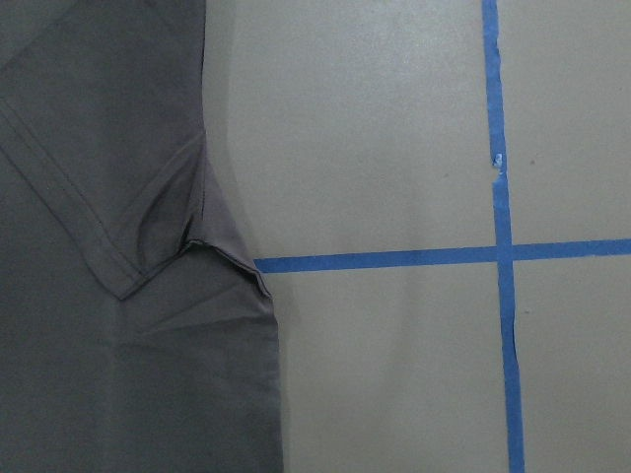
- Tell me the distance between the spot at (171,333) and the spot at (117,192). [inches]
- 3.9 inches
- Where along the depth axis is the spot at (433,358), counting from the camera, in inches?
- 11.4 inches
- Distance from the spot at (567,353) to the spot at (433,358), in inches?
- 3.3 inches
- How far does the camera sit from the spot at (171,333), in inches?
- 11.6 inches
